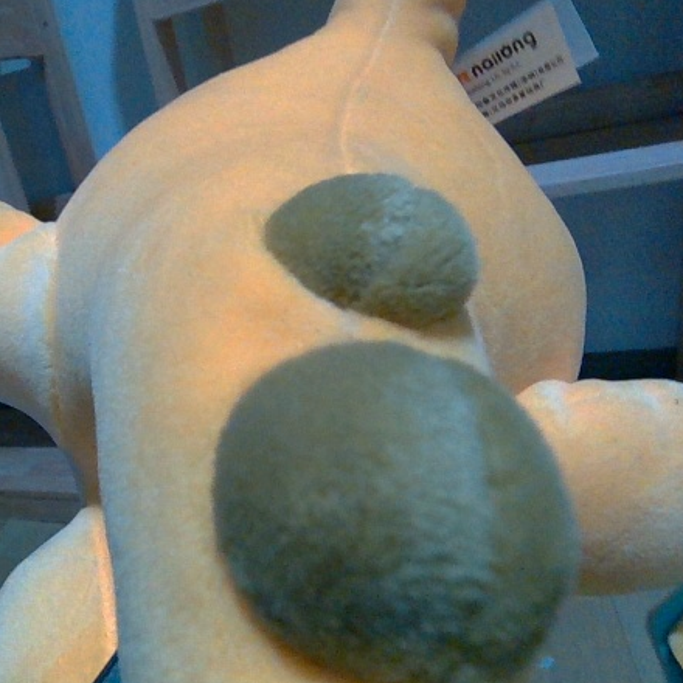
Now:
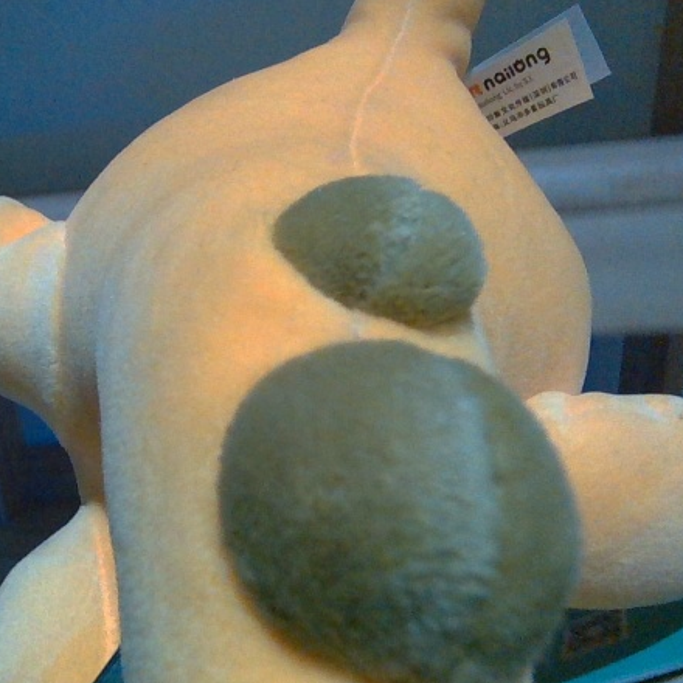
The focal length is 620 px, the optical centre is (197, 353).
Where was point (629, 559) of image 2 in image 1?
moved
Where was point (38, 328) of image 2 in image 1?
moved
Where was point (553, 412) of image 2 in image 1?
moved
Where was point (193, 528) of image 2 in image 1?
moved
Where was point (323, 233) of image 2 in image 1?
moved
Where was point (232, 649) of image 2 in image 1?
moved
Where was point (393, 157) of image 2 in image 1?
moved
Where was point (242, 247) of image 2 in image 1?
moved
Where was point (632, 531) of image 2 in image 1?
moved
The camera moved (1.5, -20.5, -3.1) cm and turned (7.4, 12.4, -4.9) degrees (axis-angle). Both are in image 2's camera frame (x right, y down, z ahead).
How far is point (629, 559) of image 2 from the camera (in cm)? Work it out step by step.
Match in image 1: it moved, so can't triangulate
Depth ≈ 9.9 cm
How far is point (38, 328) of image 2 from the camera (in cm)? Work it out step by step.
Match in image 1: it moved, so can't triangulate
Depth ≈ 12.0 cm
